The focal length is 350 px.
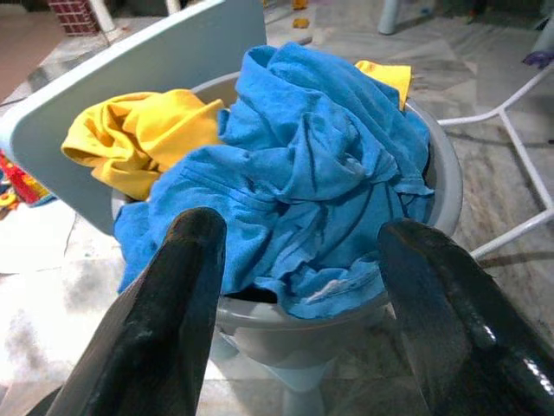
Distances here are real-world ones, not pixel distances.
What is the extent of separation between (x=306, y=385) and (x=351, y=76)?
43.7 centimetres

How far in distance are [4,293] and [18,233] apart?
7.76 inches

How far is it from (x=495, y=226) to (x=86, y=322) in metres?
1.144

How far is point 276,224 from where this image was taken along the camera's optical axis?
264mm

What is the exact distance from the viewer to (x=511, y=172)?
112.3 centimetres

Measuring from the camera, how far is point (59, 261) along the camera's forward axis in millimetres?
985

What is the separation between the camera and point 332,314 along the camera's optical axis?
0.241 m

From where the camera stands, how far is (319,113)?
0.905 ft

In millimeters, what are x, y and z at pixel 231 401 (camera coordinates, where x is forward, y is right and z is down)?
(758, -101, 420)

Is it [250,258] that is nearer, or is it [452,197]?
[250,258]

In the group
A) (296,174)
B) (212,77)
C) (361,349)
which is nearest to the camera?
(296,174)

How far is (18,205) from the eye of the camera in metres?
1.117

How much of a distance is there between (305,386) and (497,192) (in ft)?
2.970

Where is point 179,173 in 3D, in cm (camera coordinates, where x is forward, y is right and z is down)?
(28.5, -8.0, -2.9)

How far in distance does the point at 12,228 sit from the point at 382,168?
1193mm

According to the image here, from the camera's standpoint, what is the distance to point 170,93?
31.5cm

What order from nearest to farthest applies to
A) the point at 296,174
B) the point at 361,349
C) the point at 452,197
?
the point at 296,174
the point at 452,197
the point at 361,349

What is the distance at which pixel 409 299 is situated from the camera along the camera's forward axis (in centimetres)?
8.5

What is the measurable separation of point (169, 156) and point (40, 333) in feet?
2.692

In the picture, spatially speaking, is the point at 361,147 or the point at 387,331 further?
the point at 387,331

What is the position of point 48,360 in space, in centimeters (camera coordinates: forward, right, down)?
(82.4, -54.2, 35.8)

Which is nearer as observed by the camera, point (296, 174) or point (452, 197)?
point (296, 174)

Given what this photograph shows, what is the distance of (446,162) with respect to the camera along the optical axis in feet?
1.076
